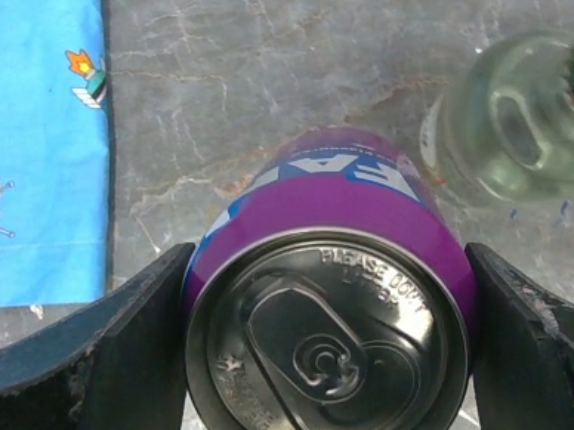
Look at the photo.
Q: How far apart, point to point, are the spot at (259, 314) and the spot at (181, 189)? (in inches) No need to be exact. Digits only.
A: 9
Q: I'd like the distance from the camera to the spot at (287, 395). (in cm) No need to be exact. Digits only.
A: 11
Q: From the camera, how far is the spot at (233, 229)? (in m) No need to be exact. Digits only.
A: 0.12
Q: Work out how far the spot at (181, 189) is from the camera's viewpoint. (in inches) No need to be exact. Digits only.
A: 13
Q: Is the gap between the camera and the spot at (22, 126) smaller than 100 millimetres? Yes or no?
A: no
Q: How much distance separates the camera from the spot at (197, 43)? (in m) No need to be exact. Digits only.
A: 0.32
